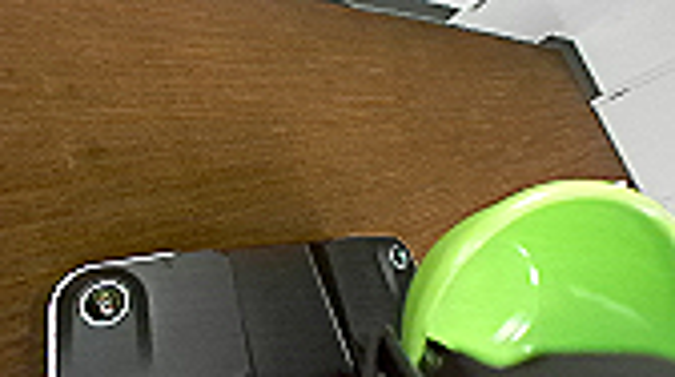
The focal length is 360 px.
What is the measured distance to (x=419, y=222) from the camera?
1.069 m

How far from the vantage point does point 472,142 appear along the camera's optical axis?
1351 millimetres

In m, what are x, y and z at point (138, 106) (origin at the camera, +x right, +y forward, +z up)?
(-0.465, 0.853, 0.193)

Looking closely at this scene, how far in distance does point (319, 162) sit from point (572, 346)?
2.818 ft

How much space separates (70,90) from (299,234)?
627 mm

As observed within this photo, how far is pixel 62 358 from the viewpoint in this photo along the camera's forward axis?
426mm

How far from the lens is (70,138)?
0.814 m

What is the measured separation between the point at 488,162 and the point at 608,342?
1.312 meters

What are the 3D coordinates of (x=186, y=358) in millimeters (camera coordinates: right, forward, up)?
(-203, 491, -230)

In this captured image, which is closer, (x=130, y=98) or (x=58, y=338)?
(x=58, y=338)

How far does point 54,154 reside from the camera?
31.06 inches

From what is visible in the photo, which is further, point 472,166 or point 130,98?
point 472,166

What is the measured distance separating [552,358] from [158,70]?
3.399 ft

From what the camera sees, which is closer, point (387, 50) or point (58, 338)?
point (58, 338)

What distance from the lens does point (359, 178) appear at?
1.023m

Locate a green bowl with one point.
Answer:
(548, 270)

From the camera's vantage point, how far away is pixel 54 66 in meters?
0.837

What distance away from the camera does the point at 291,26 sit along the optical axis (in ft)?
3.550
